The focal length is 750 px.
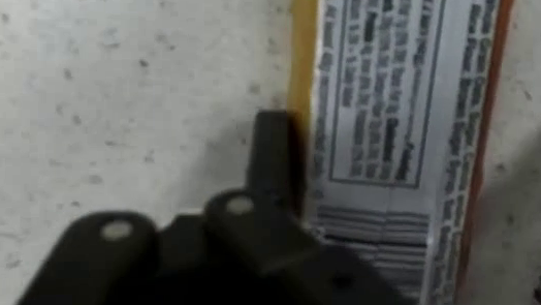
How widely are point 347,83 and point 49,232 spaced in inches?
3.45

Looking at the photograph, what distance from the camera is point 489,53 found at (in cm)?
13.9

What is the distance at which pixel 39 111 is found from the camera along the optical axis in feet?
0.570

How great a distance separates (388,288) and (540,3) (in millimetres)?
95

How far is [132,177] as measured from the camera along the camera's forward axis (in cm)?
18.2

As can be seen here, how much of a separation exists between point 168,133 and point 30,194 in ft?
0.121

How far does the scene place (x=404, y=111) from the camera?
14.4 centimetres

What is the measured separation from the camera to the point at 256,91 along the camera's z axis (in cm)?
17.1

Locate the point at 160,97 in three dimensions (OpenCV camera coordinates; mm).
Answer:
(-25, -13, 172)

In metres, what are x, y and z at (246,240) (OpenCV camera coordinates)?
(-0.003, 0.012, 0.112)

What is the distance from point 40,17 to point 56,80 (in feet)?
0.049

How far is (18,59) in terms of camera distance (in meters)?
0.168

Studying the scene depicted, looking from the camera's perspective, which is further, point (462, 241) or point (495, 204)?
point (495, 204)

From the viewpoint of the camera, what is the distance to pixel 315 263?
9.9 centimetres

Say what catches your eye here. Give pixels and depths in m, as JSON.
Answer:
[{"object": "silver-backed snack bar", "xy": [407, 39], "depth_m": 0.138}]

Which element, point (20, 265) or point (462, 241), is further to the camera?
point (20, 265)

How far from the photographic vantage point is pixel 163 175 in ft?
0.595

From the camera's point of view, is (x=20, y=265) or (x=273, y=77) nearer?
(x=273, y=77)
